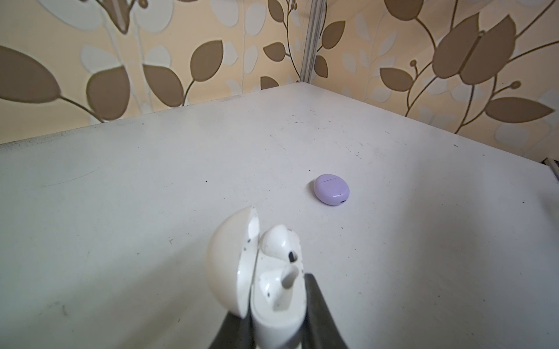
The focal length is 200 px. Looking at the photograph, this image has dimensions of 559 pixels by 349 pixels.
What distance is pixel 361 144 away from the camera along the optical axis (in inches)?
16.29

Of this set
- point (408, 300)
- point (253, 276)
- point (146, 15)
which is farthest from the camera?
point (146, 15)

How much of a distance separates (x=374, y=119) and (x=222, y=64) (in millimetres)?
436

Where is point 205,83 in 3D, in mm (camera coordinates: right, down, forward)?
(-194, -222, 510)

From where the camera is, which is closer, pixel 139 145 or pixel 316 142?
pixel 139 145

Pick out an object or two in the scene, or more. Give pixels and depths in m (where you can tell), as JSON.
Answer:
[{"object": "white case", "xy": [227, 257]}, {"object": "purple case", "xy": [331, 189], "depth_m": 0.263}]

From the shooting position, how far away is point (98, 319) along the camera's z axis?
14.7cm

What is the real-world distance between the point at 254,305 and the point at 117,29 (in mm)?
492

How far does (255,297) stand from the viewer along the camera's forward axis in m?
0.067

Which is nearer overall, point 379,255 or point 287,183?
point 379,255

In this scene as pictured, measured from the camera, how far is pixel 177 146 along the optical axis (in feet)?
1.093

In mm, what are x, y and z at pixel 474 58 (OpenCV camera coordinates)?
(503, -277, 501)

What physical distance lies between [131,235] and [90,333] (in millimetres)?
79

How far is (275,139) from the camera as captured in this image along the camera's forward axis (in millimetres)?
390

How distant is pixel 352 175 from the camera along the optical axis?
1.066ft

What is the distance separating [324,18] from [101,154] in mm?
780

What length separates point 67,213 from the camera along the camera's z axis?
0.698 ft

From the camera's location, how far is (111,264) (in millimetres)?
177
